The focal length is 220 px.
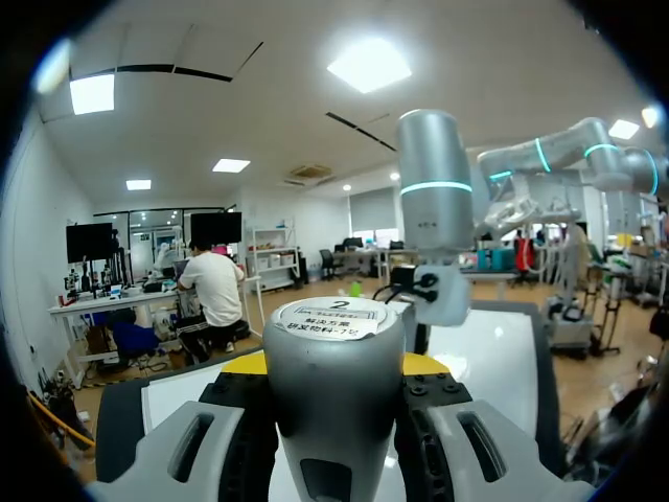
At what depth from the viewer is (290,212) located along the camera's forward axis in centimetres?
546.8

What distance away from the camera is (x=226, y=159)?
124.63 inches

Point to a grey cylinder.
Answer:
(332, 388)

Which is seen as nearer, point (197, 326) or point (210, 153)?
point (197, 326)

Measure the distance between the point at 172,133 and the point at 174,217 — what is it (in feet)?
10.684

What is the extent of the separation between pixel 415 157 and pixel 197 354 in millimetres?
2073

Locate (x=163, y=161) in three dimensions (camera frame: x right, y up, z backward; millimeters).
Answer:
(-2969, 1640, -2567)

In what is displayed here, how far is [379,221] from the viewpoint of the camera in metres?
5.737

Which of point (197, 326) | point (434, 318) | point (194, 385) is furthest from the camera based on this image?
point (197, 326)

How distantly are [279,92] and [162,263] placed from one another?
101.02 inches

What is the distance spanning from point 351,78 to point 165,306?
12.763ft

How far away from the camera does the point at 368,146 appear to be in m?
3.415

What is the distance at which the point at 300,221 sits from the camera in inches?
222.21

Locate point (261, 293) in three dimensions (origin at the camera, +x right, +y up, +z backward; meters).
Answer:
(-1.774, -0.782, -4.775)

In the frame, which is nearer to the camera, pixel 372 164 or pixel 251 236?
pixel 372 164

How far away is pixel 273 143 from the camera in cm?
297.8

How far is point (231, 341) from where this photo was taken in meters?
1.680

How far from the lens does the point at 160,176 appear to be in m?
3.026
